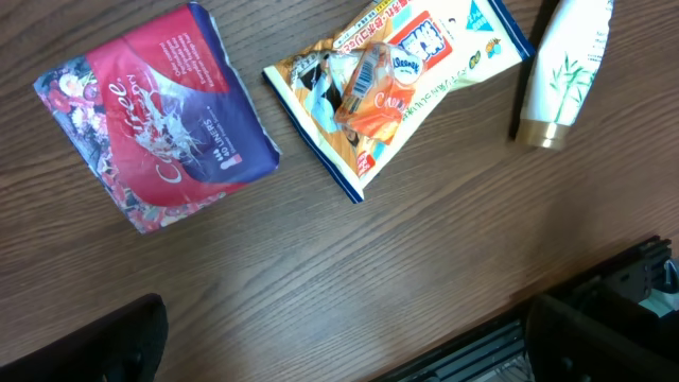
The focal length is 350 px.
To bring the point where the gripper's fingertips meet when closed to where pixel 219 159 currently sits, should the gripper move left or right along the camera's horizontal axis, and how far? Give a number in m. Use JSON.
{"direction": "left", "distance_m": 0.089}

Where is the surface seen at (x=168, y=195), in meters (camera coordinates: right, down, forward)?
(-0.128, 0.003, 0.255)

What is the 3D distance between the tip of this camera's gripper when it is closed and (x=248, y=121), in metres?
0.20

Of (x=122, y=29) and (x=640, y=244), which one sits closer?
(x=122, y=29)

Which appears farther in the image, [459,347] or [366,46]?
[459,347]

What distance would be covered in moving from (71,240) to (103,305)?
0.222ft

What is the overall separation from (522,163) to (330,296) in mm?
267

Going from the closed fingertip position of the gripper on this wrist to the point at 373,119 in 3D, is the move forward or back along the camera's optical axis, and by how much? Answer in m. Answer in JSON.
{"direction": "forward", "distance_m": 0.181}

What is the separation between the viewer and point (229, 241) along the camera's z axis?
0.33 m

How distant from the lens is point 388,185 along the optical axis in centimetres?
36.1

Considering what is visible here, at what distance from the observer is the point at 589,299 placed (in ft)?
1.39

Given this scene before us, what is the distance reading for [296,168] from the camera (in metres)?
0.33

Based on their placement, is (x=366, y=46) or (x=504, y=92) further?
(x=504, y=92)

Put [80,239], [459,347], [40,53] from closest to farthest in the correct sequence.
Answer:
[40,53] < [80,239] < [459,347]

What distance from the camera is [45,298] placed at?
303 mm

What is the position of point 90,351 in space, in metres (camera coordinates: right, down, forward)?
(-0.051, 0.032, 0.069)

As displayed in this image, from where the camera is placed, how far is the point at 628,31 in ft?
1.28

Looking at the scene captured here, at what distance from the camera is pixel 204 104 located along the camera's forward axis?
244 millimetres

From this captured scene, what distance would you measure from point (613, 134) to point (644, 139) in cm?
5.4

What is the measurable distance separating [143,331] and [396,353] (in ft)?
1.28

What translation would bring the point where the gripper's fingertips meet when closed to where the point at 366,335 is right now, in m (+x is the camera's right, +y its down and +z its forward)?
(0.031, 0.135, 0.307)

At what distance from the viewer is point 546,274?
454 mm

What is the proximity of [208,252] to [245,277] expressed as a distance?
0.04m

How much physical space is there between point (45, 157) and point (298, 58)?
0.723 feet

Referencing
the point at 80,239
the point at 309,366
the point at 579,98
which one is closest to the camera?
the point at 80,239

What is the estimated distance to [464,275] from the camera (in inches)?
16.44

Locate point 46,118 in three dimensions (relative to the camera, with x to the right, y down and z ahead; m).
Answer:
(-0.233, -0.058, 0.270)
